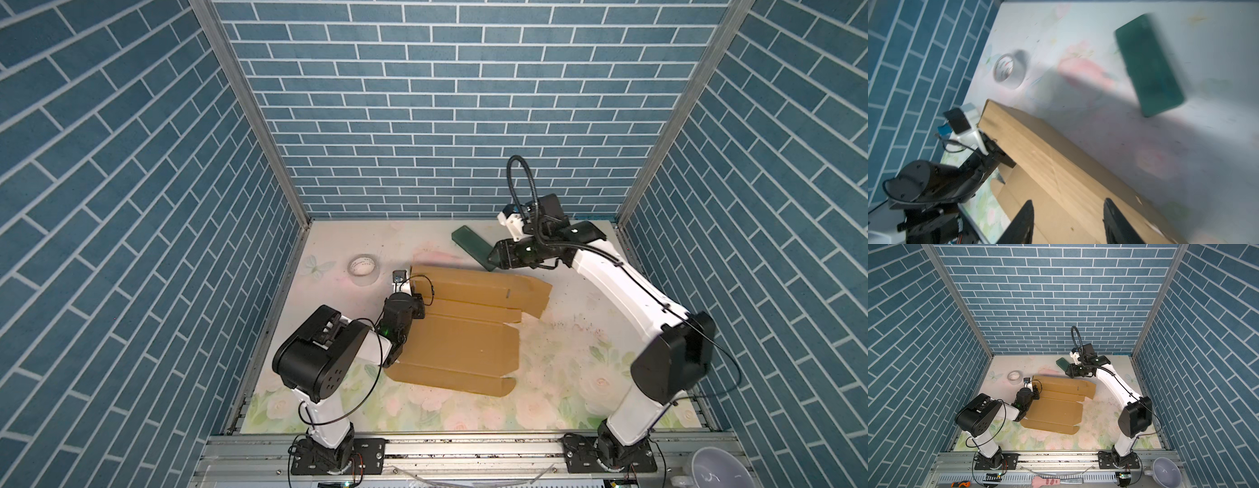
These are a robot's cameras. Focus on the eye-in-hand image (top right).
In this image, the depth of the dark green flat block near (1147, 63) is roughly 275 millimeters.
